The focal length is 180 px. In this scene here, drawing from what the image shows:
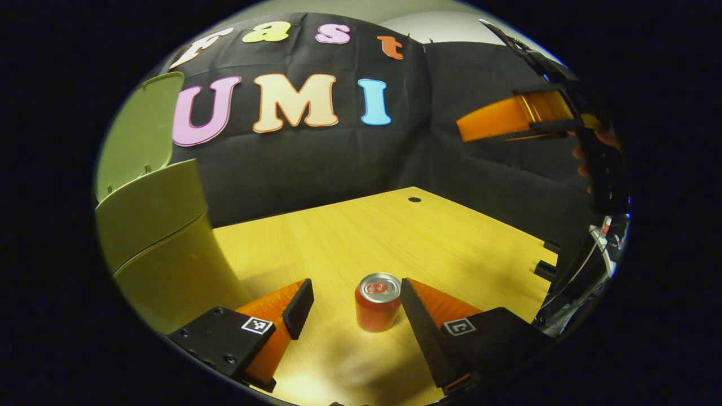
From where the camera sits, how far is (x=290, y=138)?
564mm

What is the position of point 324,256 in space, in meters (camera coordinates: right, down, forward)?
(-0.081, 0.130, 0.372)

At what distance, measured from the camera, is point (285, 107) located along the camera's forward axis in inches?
20.00

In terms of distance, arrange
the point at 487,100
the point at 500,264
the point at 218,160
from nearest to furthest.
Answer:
the point at 500,264
the point at 218,160
the point at 487,100

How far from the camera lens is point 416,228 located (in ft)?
1.596

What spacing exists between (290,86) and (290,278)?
2.284 ft

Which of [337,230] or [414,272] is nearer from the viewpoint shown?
[414,272]

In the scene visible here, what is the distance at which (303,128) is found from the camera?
22.67 inches

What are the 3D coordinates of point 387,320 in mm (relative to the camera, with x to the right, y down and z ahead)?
(33, 165, 179)

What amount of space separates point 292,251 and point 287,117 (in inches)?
20.21

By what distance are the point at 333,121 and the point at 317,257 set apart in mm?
562

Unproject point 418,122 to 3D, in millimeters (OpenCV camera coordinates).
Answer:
(276, -454, 740)

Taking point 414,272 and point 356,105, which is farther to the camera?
point 356,105

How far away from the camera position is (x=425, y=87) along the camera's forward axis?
0.666 metres

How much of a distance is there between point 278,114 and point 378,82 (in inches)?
17.63

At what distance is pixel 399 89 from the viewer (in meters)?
0.642

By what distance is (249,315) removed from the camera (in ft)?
0.226

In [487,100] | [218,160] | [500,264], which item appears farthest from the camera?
[487,100]

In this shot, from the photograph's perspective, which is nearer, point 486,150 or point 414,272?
point 414,272

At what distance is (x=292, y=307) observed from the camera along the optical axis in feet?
0.294

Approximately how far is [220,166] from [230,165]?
0.139 feet

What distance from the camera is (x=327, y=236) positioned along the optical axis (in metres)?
0.446

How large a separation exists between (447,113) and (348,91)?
0.467 meters
